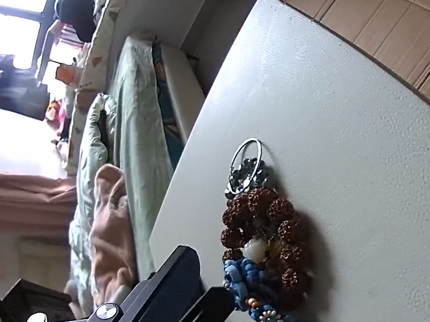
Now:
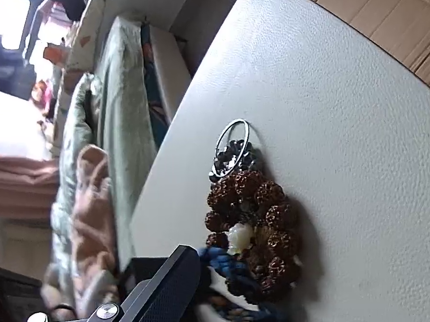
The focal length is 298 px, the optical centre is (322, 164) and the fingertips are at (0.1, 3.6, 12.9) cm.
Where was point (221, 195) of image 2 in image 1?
[235, 213]
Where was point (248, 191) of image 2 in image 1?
[260, 208]
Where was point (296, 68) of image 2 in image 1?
[304, 88]
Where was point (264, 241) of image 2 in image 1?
[277, 254]
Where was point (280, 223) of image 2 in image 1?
[291, 236]
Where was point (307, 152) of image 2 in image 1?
[316, 169]
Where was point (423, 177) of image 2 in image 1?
[424, 189]
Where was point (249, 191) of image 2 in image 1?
[261, 208]
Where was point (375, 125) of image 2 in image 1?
[378, 141]
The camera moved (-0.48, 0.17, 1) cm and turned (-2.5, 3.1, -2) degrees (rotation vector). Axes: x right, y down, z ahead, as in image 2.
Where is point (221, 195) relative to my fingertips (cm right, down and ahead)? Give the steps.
In image 1: (235, 213)
Lens distortion: small
With the camera's turn undone = (235, 213) rotated by (2.5, -3.1, 2) degrees = (216, 197)
Disparity in x = 216 - 221 = -5 px, too small to triangulate
Estimated depth ~ 20.0 cm
Right of the camera ~ -7.1 cm
Down from the camera ~ 2.2 cm
From the fingertips = (right, down, depth) - fingertips = (-7.1, 2.2, 20.0) - (0.1, 3.6, 12.9) = (-7.2, -1.4, 7.1) cm
If I closed now, would that point be between the fingertips? no
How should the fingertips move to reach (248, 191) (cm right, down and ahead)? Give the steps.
In image 1: (260, 208)
Lens distortion: small
With the camera's turn undone = (260, 208) rotated by (2.5, -3.1, 2) degrees = (242, 193)
Disparity in x = 242 - 248 = -6 px, too small to triangulate
Estimated depth ~ 19.2 cm
Right of the camera = (x - centre x) * depth / focal length = (248 - 322) * 19.2 / 298 = -4.8 cm
Down from the camera = (y - centre y) * depth / focal length = (191 - 164) * 19.2 / 298 = 1.7 cm
From the fingertips = (right, down, depth) - fingertips = (-4.8, 1.7, 19.2) - (0.1, 3.6, 12.9) = (-4.9, -1.9, 6.3) cm
If I closed now, would that point be between the fingertips? no
